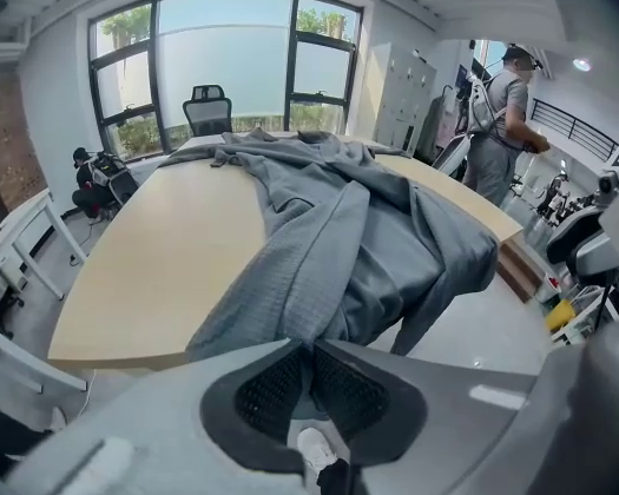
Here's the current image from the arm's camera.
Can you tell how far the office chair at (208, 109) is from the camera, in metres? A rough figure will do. 1.38 metres
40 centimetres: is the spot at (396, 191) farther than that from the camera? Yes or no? no
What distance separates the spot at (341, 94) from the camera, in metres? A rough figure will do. 2.13 metres
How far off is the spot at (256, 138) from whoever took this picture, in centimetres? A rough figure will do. 57 centimetres
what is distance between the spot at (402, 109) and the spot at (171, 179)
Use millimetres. 2643 millimetres
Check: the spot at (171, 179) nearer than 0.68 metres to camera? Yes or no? yes
